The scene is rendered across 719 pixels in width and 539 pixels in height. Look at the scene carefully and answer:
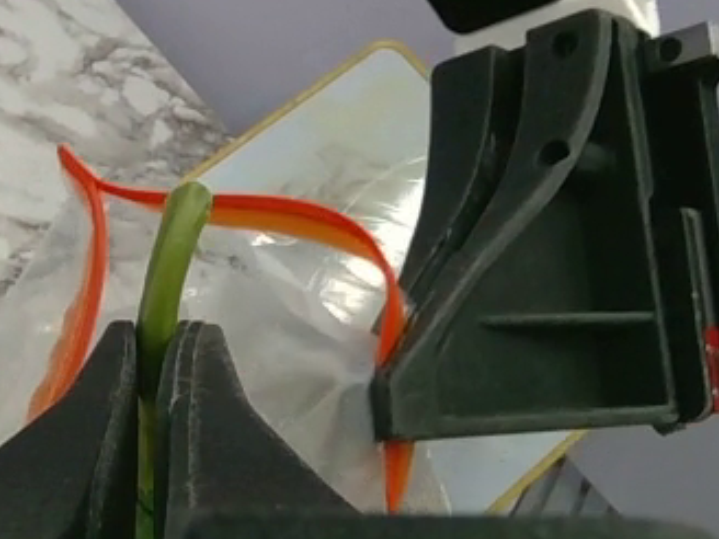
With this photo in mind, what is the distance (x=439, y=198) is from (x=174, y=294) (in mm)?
120

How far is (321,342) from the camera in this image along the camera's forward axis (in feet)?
0.640

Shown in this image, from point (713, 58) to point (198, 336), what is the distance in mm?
164

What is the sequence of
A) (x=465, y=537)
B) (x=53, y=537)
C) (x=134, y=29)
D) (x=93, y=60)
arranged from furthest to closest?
1. (x=134, y=29)
2. (x=93, y=60)
3. (x=53, y=537)
4. (x=465, y=537)

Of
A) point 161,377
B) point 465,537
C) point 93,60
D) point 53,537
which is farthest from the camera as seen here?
point 93,60

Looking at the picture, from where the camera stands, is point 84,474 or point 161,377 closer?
point 84,474

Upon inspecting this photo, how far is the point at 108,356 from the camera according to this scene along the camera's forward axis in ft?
0.399

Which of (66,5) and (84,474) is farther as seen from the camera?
(66,5)

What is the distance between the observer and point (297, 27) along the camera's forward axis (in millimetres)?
819

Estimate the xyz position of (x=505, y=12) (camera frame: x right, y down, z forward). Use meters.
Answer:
(0.042, -0.076, 0.287)

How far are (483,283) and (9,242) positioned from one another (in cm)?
40.4

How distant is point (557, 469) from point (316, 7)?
43.9 cm

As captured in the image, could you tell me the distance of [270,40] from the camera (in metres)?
0.830

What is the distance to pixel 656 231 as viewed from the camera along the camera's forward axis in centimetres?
24.0

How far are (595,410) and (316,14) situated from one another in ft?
2.127

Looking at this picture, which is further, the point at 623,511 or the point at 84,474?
the point at 623,511

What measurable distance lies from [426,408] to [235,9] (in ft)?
2.319

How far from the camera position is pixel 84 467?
0.283 feet

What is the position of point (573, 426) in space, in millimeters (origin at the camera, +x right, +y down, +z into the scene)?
(44, 33, 214)

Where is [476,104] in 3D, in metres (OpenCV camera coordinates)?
(0.029, -0.043, 0.254)

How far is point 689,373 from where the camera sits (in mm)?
231

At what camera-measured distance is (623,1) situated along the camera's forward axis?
0.872ft

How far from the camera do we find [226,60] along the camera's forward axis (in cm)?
85.1
